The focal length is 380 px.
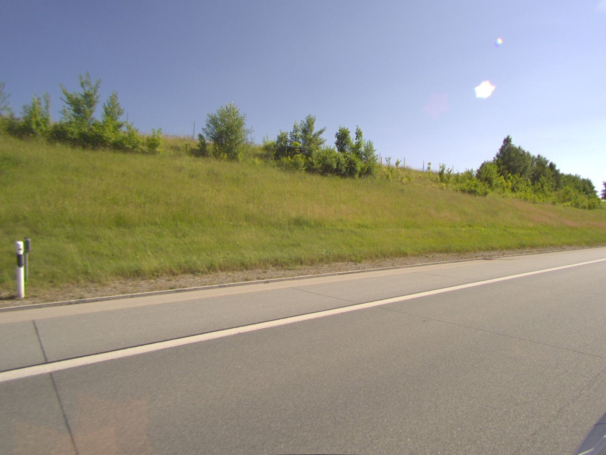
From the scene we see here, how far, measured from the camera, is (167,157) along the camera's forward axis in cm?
1993

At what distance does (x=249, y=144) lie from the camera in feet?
96.9

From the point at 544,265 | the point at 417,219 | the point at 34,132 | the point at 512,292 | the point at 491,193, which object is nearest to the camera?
the point at 512,292

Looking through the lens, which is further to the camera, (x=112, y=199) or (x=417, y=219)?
(x=417, y=219)

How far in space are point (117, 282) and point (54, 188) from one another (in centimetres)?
551

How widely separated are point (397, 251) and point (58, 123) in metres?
16.3

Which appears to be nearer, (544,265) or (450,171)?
(544,265)

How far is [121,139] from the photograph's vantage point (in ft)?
63.0

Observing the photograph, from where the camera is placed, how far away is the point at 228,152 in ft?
77.5

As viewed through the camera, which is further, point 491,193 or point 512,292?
point 491,193

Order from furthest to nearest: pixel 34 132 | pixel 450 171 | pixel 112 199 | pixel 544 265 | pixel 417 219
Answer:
pixel 450 171 → pixel 417 219 → pixel 34 132 → pixel 544 265 → pixel 112 199

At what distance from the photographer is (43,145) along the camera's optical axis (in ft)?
52.9

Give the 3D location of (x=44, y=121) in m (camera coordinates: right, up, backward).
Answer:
(-11.33, 4.51, -16.96)

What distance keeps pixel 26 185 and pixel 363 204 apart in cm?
1575

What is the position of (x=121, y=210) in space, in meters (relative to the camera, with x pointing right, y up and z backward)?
(-5.82, 0.54, -12.32)

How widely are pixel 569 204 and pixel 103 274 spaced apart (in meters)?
68.1

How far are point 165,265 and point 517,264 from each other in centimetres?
1283

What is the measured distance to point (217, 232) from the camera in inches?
523

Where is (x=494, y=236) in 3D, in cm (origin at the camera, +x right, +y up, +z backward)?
(1256, -58, -2423)

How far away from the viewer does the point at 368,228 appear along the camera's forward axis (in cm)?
1864

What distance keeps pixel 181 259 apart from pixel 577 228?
4127 centimetres

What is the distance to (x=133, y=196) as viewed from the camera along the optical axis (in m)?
13.7

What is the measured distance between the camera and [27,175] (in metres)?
12.8
